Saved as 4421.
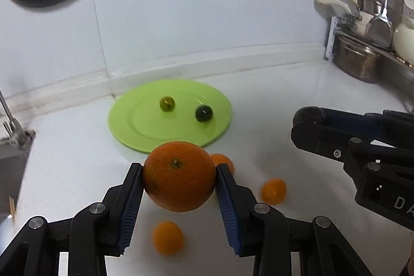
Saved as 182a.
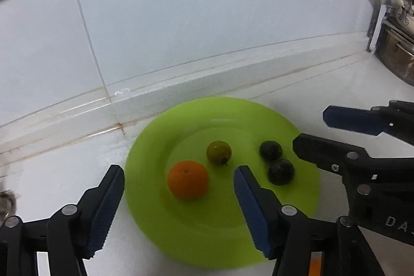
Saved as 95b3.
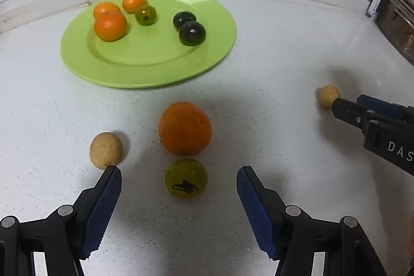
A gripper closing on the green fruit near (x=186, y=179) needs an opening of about three centimetres.
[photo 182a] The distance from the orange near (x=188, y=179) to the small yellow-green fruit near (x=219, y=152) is five centimetres.
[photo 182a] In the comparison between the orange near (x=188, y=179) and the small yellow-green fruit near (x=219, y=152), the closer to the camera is the orange.
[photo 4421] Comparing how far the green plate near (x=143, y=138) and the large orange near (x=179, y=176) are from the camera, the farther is the green plate.
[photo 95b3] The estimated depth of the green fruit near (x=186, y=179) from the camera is thirteen centimetres.
